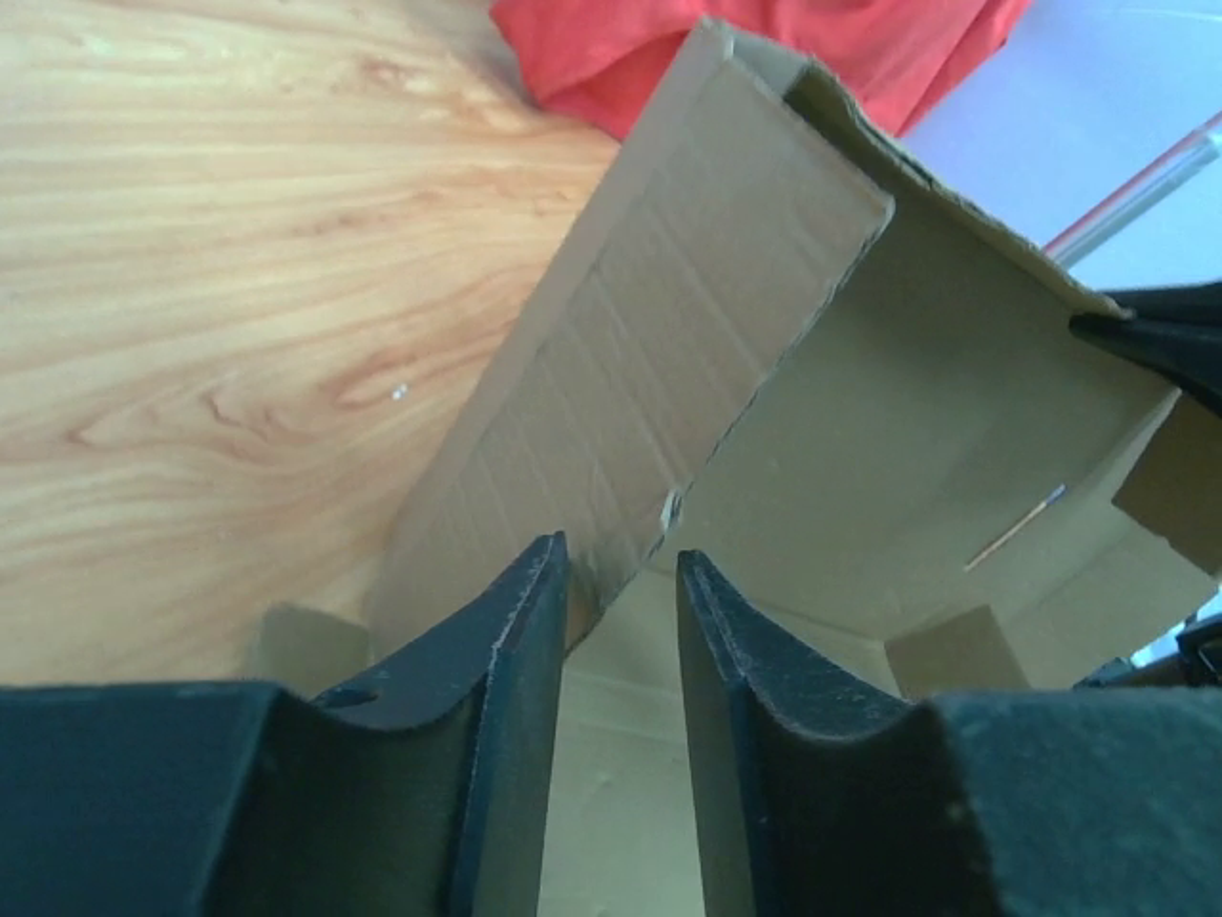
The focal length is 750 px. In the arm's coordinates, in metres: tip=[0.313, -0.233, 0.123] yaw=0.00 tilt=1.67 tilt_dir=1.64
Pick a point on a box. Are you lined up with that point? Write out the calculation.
Box: at (753, 262)
Spot straight below the gripper: (619, 557)
Offset right in the image ≈ -0.007 m, after correcting for the viewing angle (in raw pixels, the point is right of the landing spot)
Offset up in the image ≈ 0.028 m
Image right, in the arm's axes = (cos(yaw), sin(yaw)) = (cos(0.00), sin(0.00)) = (1.000, 0.000)
Image up, in the arm's axes = (-sin(yaw), cos(yaw)) = (0.000, 1.000)
Move = offset right × image right + offset up × image up = -0.007 × (1.000, 0.000) + 0.028 × (0.000, 1.000) = (-0.007, 0.028) m
Target = tip + move = (0.313, -0.233) + (-0.007, 0.028) = (0.306, -0.205) m
Length of the move = √((-0.007)² + 0.028²) = 0.029 m
Lined up (within 0.02 m)? 0.029 ≥ 0.02, so no
